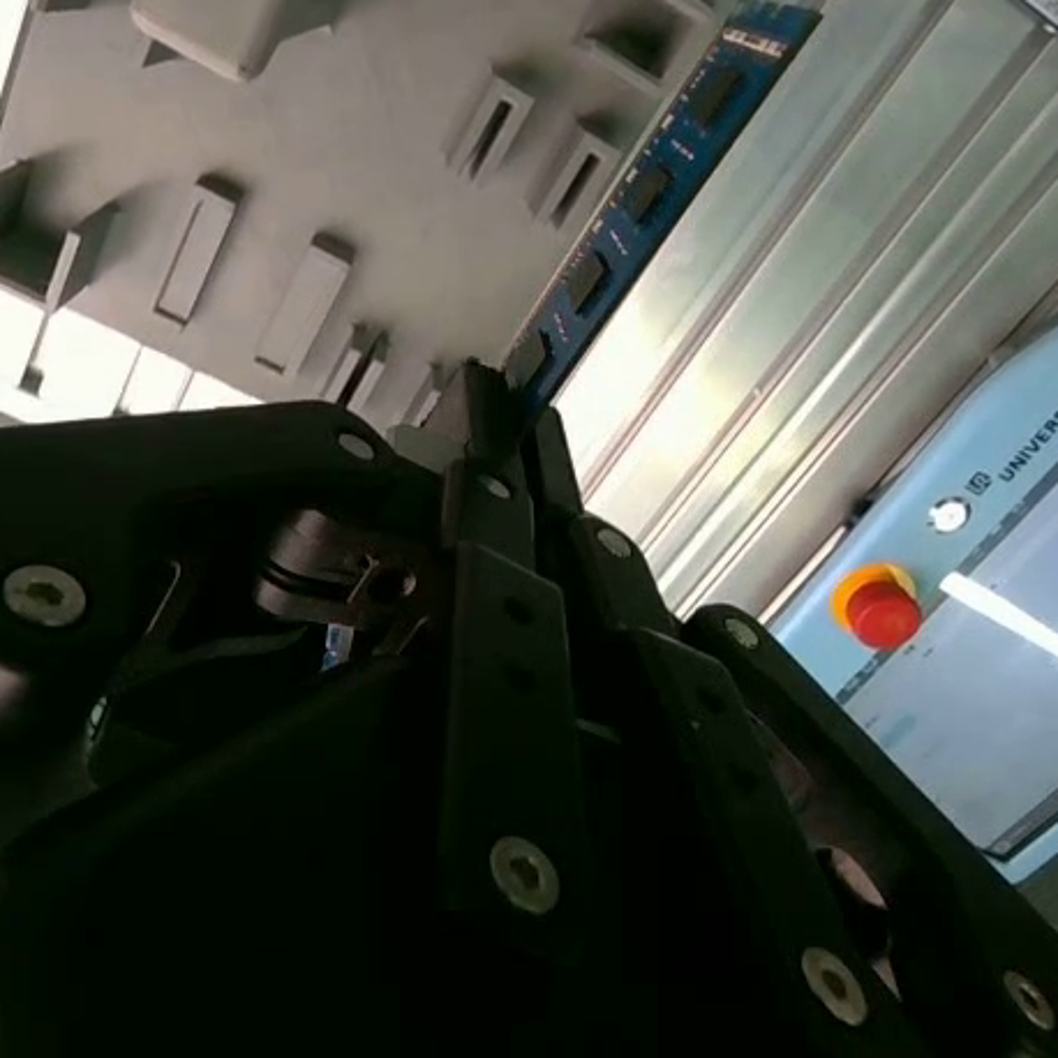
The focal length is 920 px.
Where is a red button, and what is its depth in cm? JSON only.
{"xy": [885, 617], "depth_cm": 38.9}
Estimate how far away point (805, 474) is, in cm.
41.2
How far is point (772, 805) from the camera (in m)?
0.087
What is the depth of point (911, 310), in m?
0.375
